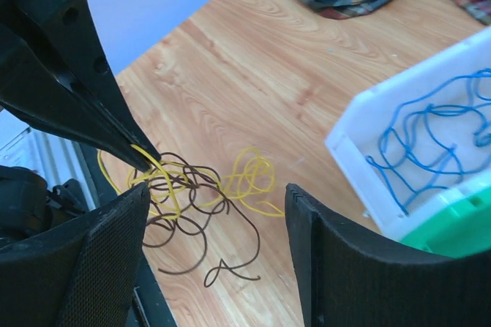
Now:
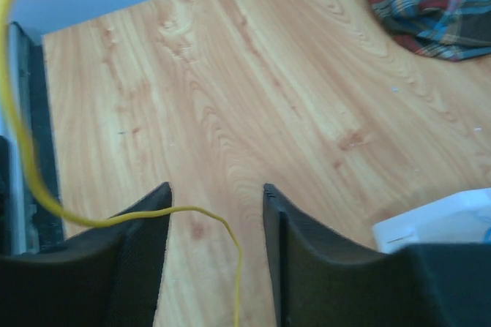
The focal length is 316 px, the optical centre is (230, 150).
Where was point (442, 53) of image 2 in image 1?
[357, 12]
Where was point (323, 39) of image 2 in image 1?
[270, 34]
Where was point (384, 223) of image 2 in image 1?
[328, 139]
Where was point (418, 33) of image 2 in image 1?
[334, 3]
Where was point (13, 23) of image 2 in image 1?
hidden
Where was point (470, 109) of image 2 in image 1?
[386, 43]
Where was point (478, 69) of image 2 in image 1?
[387, 13]
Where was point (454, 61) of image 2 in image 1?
[367, 13]
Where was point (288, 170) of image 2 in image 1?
[266, 132]
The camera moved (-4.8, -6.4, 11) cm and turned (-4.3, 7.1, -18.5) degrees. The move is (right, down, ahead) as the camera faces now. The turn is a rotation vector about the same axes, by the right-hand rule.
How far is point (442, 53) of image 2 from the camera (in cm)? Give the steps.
Same point in image 1: (357, 12)
Lens distortion: small
Corrected for the turn = (357, 12) rotated by (4.3, -7.1, 18.5) degrees = (357, 32)
Parallax in x = 357 - 442 = -85 px
Pixels from centre = 357 - 230 = 127 px
Depth = (focal length · move right - pixels from centre · move ahead) / parallax = (316 · (-4.8) - 127 · 11) / (-85) = (-1516.8 - 1397) / (-85) = -2913.8 / (-85) = 34.3 cm
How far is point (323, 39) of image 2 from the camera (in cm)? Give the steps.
Same point in image 1: (270, 34)
Lens distortion: small
Corrected for the turn = (270, 34) rotated by (4.3, -7.1, 18.5) degrees = (271, 22)
Parallax in x = 271 - 323 = -52 px
Pixels from centre = 271 - 230 = 41 px
Depth = (focal length · move right - pixels from centre · move ahead) / parallax = (316 · (-4.8) - 41 · 11) / (-52) = (-1516.8 - 451) / (-52) = -1967.8 / (-52) = 37.8 cm
